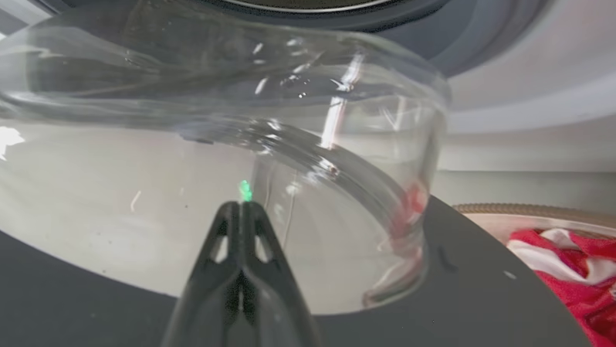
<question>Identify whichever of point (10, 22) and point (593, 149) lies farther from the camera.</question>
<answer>Point (593, 149), by depth.</answer>
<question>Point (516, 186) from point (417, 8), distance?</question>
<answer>Close to 26.9 cm.</answer>
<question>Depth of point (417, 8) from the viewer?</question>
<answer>Roughly 32.8 cm.</answer>
